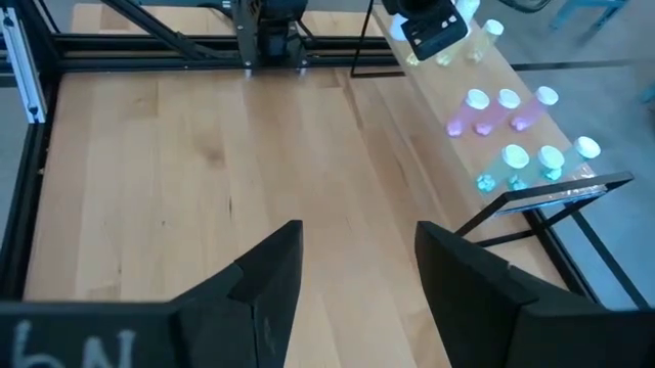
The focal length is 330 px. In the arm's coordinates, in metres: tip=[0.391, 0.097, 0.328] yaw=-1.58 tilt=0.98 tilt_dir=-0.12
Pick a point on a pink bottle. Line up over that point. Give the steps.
Pink bottle: at (530, 112)
Going straight down, the gripper lands at: (289, 361)
Error right in the picture: about 0.291 m
Error up in the picture: about 0.281 m
Picture right, in the arm's axes = (cos(yaw), sin(yaw)) = (cos(-1.58), sin(-1.58)) = (-0.009, -1.000)
Picture up, in the arm's axes = (-sin(yaw), cos(yaw)) = (1.000, -0.009)
Move = error right * picture right + error up * picture up = 0.291 * (-0.009, -1.000) + 0.281 * (1.000, -0.009) = (0.278, -0.294) m
Goal = tip + move = (0.391, 0.097) + (0.278, -0.294) = (0.669, -0.197) m
Length of the move = sqrt(0.278^2 + (-0.294)^2) = 0.405 m
Already lined up (within 0.02 m)? 0.405 >= 0.02, so no
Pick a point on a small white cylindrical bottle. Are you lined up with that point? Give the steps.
Small white cylindrical bottle: at (504, 173)
Going straight down, the gripper lands at: (289, 361)
Error right in the picture: about 0.211 m
Error up in the picture: about 0.167 m
Picture right, in the arm's axes = (cos(yaw), sin(yaw)) = (cos(-1.58), sin(-1.58)) = (-0.009, -1.000)
Picture up, in the arm's axes = (-sin(yaw), cos(yaw)) = (1.000, -0.009)
Move = error right * picture right + error up * picture up = 0.211 * (-0.009, -1.000) + 0.167 * (1.000, -0.009) = (0.165, -0.213) m
Goal = tip + move = (0.391, 0.097) + (0.165, -0.213) = (0.556, -0.116) m
Length of the move = sqrt(0.165^2 + (-0.213)^2) = 0.269 m
Lined up (within 0.02 m)? 0.269 >= 0.02, so no
